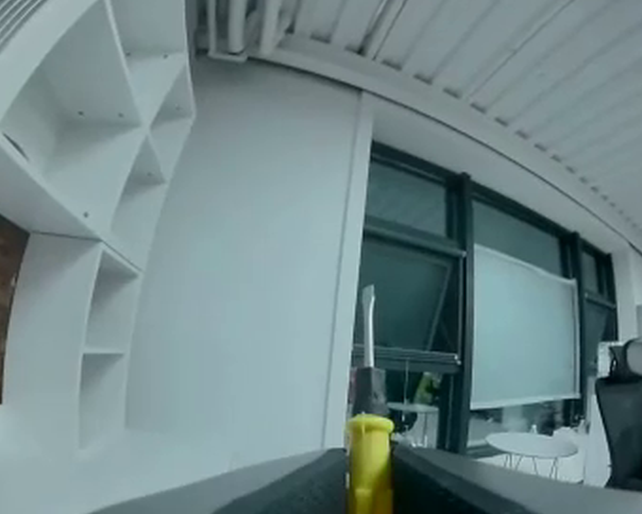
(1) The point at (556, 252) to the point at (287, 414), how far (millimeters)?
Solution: Measured in 3D, the distance from the point at (556, 252) to the point at (287, 414) is 3058 mm.
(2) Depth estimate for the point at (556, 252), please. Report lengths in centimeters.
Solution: From the viewpoint of this photo, the point at (556, 252) is 243.4 cm away.
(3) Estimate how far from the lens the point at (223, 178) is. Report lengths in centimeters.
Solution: Looking through the camera, the point at (223, 178) is about 133.3 cm away.
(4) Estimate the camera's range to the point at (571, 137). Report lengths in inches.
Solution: The distance from the camera to the point at (571, 137) is 67.3 in.
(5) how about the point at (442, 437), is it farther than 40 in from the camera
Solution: yes
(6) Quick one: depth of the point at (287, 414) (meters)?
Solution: The point at (287, 414) sits 1.078 m from the camera.
